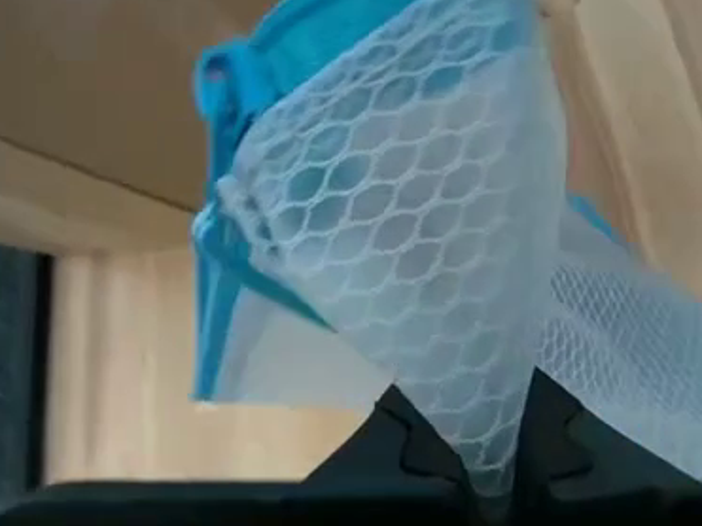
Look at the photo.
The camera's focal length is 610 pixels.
Q1. the depth at pixel (148, 21), in inches?
A1. about 16.3 inches

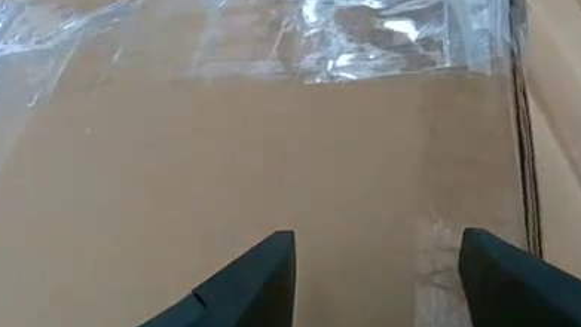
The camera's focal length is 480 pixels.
Q2. the depth at pixel (443, 133), in inches?
A2. about 5.3 inches

